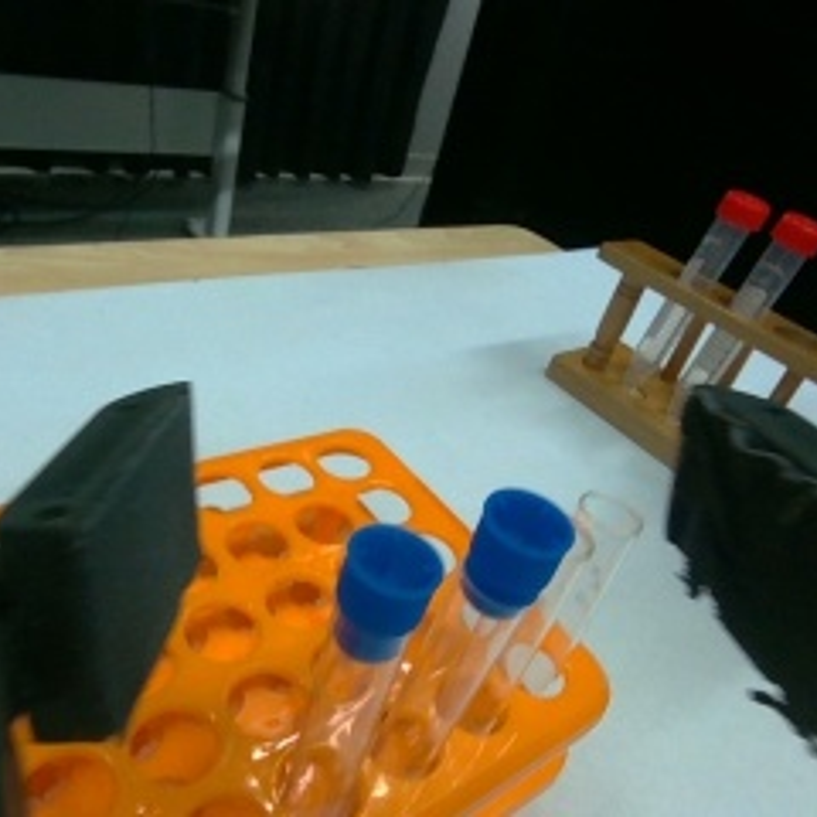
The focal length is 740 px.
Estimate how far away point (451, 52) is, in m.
2.532
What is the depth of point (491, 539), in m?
0.122
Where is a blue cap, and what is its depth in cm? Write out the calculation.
Position in the image: (389, 577)
Edges: (350, 650), (409, 531)
Apparent size = sqrt((409 - 350)^2 + (650 - 531)^2) = 133 px
Actual size: about 2.2 cm
Distance = focal length * actual size / apparent size = 740 * 2.2 / 133 = 12.2 cm
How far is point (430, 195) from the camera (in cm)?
161.5
